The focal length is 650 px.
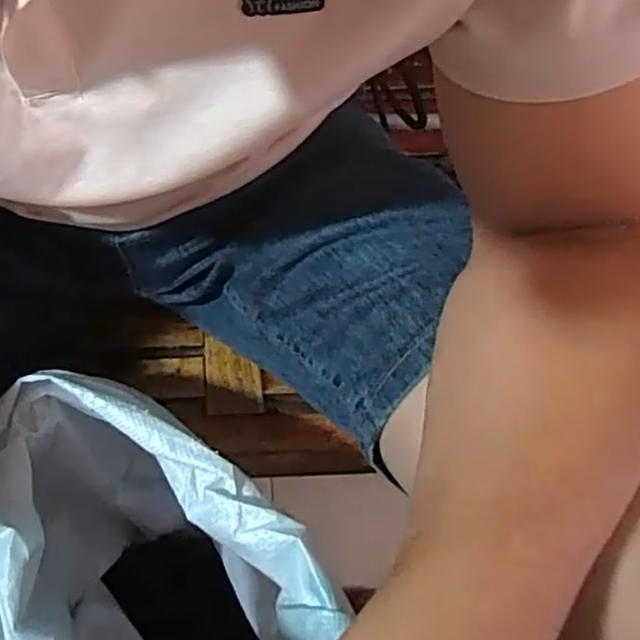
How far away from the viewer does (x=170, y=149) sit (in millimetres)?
276

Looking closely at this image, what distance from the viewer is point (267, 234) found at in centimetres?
42.7

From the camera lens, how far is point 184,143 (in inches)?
10.75

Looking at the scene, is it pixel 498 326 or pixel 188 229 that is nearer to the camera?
pixel 498 326

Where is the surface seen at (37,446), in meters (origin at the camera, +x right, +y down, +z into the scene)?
(-0.197, 0.088, 0.438)

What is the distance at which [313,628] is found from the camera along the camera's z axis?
1.202 feet

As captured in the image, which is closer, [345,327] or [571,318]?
[571,318]

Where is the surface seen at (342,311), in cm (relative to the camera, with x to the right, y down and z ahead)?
(1.1, -0.6, 39.9)

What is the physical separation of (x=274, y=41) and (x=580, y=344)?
0.540 ft

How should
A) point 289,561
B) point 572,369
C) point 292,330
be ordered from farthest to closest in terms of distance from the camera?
point 292,330, point 289,561, point 572,369

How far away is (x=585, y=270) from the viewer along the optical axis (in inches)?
11.21

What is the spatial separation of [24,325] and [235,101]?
26.8 cm

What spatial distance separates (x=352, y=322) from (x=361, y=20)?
0.20 metres

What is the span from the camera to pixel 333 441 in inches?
21.44

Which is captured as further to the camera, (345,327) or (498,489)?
(345,327)

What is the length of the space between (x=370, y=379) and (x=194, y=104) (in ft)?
0.61

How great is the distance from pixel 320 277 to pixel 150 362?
203 mm

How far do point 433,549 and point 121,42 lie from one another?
0.22 m

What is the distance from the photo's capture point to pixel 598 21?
0.754ft

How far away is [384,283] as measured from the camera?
1.272 ft

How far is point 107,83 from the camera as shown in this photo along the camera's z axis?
25.9cm

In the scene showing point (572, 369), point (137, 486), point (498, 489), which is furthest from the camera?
point (137, 486)

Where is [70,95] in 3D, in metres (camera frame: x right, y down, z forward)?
(-0.109, -0.098, 0.263)
